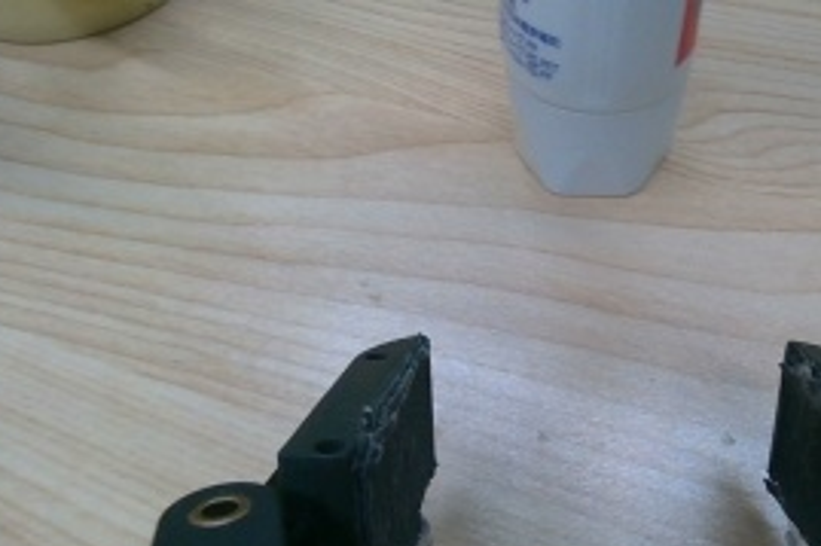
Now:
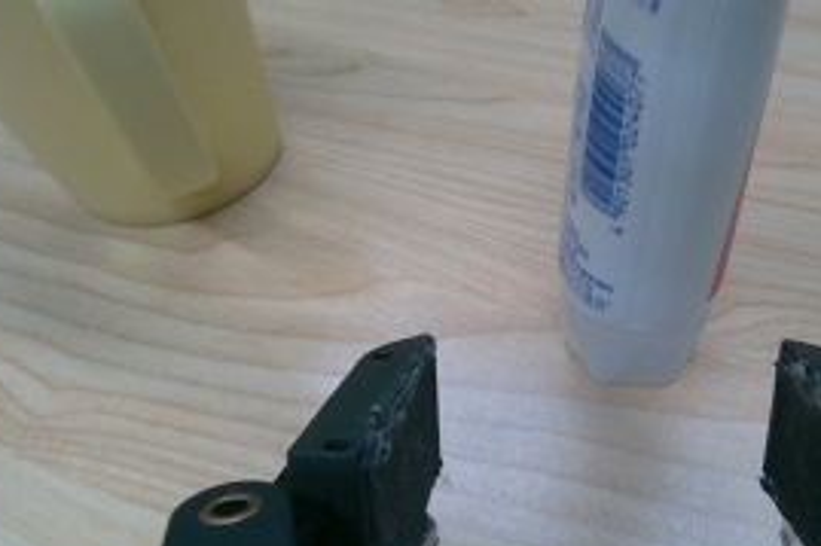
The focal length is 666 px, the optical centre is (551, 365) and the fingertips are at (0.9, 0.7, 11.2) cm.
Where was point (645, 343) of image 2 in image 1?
[603, 127]
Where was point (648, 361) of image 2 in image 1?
[608, 159]
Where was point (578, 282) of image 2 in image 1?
[520, 42]
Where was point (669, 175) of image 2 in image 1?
out of view
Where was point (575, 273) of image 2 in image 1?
[516, 30]
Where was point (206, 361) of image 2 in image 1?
[104, 181]
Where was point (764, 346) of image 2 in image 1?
[746, 154]
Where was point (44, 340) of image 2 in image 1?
out of view
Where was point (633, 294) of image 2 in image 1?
[584, 50]
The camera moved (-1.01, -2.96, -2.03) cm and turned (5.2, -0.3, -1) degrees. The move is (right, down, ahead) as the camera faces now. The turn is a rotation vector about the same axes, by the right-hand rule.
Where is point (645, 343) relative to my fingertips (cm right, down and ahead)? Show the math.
Match in image 1: (603, 127)
Lens distortion: small
Without the rotation = (603, 127) rotated by (-5.2, 0.3, 1) degrees = (609, 194)
Shift in y = 194 - 343 = -149 px
Pixels from centre = 194 - 365 = -171 px
Depth = (focal length × move down - pixels from centre × move ahead) / shift = (666 × (-2.96) - (-171) × (-2.03)) / (-149) = (-1971.36 - 347.13) / (-149) = -2318.49 / (-149) = 15.6 cm
Right of the camera = (x - centre x) × depth / focal length = (645 - 551) × 15.6 / 666 = 2.2 cm
Down from the camera = (y - centre y) × depth / focal length = (343 - 365) × 15.6 / 666 = -0.5 cm
From the fingertips = (right, down, depth) - fingertips = (2.2, -0.5, 15.6) - (0.9, 0.7, 11.2) = (1.3, -1.2, 4.4) cm
Would the fingertips close on that exact spot? no
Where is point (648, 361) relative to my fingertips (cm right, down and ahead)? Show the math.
Match in image 1: (608, 159)
Lens distortion: small
Without the rotation = (608, 159) rotated by (-5.2, 0.3, 1) degrees = (613, 225)
Shift in y = 225 - 361 = -136 px
Pixels from centre = 225 - 365 = -140 px
Depth = (focal length × move down - pixels from centre × move ahead) / shift = (666 × (-2.96) - (-140) × (-2.03)) / (-136) = (-1971.36 - 284.2) / (-136) = -2255.56 / (-136) = 16.6 cm
Right of the camera = (x - centre x) × depth / focal length = (648 - 551) × 16.6 / 666 = 2.4 cm
Down from the camera = (y - centre y) × depth / focal length = (361 - 365) × 16.6 / 666 = -0.1 cm
From the fingertips = (right, down, depth) - fingertips = (2.4, -0.1, 16.6) - (0.9, 0.7, 11.2) = (1.5, -0.8, 5.4) cm
Would the fingertips close on that exact spot? no
